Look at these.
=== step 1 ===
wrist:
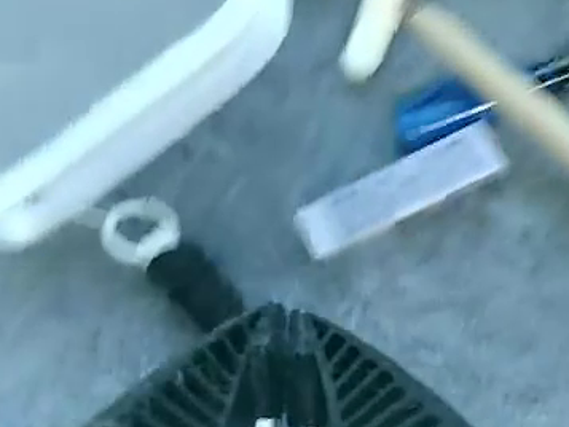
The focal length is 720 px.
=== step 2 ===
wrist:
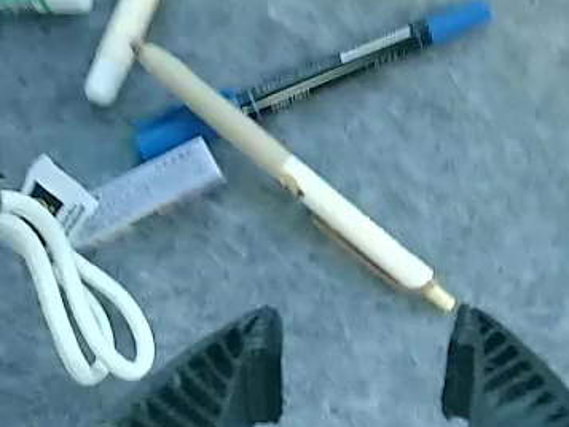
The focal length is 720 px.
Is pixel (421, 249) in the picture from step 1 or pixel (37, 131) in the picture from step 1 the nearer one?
pixel (421, 249) in the picture from step 1
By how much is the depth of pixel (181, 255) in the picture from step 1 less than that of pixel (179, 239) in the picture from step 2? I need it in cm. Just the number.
3.5
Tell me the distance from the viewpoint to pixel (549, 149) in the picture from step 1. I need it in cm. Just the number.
20.4
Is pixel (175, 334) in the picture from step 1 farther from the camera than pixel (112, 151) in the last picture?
No
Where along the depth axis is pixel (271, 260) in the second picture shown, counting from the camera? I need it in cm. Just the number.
25.9
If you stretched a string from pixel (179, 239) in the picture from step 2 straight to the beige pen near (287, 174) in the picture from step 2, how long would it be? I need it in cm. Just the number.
4.7
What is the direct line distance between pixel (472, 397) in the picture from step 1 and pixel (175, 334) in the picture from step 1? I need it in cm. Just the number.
9.1
